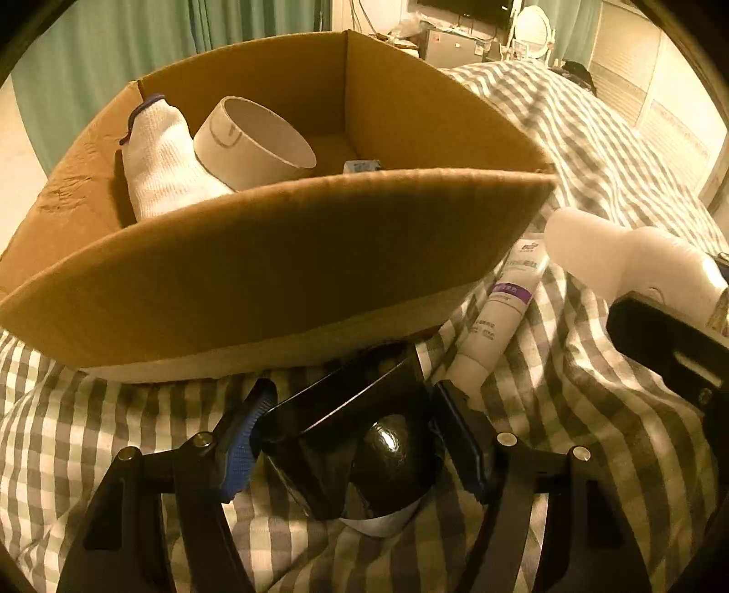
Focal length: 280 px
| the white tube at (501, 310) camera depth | 0.14 metres |
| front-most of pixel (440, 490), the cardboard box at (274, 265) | the cardboard box at (274, 265) |
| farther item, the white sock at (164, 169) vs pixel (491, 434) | the white sock at (164, 169) |
